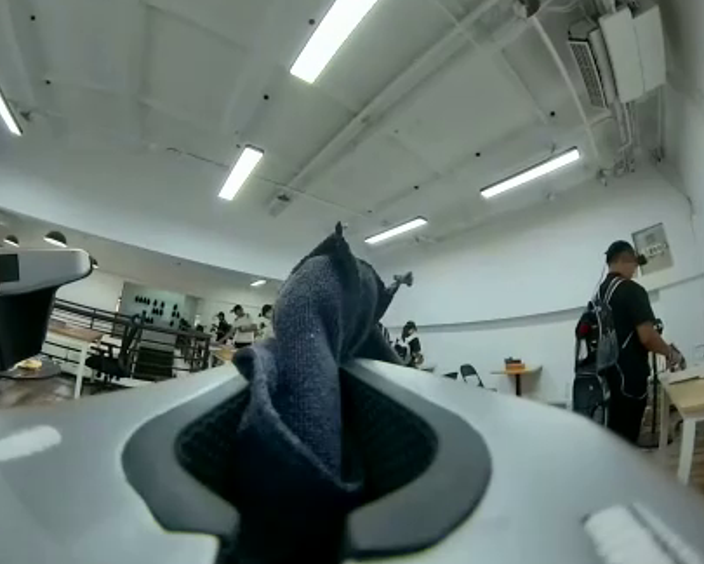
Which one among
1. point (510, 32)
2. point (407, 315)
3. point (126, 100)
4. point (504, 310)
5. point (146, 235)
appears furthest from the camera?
point (407, 315)

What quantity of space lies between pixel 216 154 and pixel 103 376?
3.531 m

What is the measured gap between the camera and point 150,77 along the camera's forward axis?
6.082ft

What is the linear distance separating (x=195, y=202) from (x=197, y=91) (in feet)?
6.869

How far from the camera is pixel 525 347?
3951 mm

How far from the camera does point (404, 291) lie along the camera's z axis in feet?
19.113

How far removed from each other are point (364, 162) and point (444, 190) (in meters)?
1.453

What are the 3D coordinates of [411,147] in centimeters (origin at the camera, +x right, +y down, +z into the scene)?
(81.7, -170.1, 309.0)

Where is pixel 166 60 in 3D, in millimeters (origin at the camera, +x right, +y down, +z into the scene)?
(-1957, -2335, 1702)

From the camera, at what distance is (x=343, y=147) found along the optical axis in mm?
3082

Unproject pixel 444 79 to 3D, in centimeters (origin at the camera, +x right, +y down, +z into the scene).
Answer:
(95.8, -184.4, 198.7)

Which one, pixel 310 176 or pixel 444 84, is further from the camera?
pixel 310 176

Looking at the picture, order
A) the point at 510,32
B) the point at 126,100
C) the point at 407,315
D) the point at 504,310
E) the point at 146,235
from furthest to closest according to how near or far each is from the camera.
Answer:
the point at 407,315, the point at 504,310, the point at 146,235, the point at 126,100, the point at 510,32

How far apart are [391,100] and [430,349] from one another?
4.519 meters

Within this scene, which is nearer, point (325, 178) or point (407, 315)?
point (325, 178)

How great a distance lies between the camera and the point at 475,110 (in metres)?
2.449

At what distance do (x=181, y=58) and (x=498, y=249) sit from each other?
5.308 m

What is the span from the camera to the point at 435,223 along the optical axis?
4.935 meters

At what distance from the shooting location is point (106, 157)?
9.158 feet

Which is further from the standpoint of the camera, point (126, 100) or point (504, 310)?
point (504, 310)

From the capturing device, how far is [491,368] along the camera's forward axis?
434.2cm

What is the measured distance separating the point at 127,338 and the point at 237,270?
2.102 metres

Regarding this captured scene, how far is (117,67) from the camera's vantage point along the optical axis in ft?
5.222
